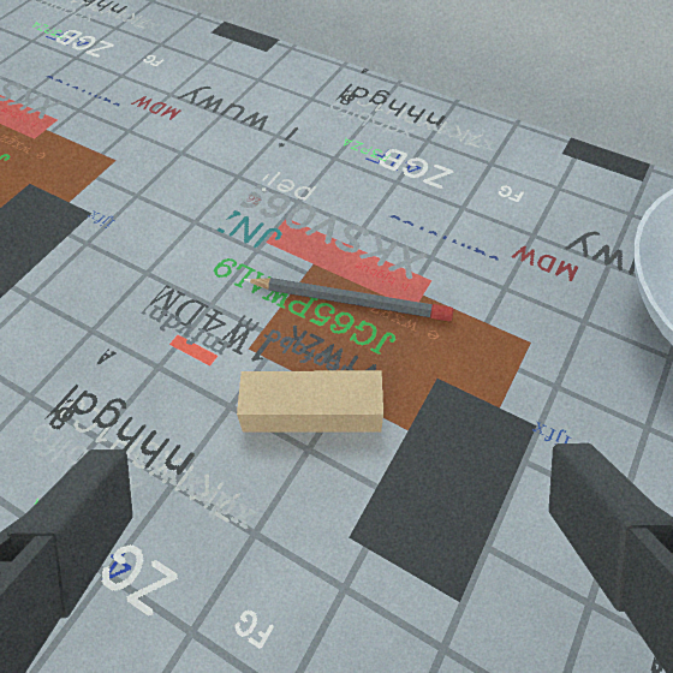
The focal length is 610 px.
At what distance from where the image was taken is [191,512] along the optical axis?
33.3 cm

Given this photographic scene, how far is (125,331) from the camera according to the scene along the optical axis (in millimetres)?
398

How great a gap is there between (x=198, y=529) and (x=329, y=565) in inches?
2.87

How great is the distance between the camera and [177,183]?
18.58 inches

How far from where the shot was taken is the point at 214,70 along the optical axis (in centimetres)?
55.0

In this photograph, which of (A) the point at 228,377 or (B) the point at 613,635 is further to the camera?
(A) the point at 228,377

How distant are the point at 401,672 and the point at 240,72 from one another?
48.8 centimetres

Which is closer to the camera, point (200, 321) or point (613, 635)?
point (613, 635)

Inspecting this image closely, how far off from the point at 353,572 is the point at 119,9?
579mm

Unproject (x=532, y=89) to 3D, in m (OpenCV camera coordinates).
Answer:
(0.252, -0.317, 0.782)

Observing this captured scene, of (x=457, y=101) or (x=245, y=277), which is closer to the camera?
(x=245, y=277)

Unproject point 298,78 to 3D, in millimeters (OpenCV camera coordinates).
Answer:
(-34, -229, 543)

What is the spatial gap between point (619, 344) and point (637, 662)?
0.184 metres

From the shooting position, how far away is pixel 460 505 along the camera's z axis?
0.334 meters

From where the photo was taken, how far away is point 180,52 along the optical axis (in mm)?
566

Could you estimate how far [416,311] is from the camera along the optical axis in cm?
39.6

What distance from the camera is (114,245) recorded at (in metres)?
0.438
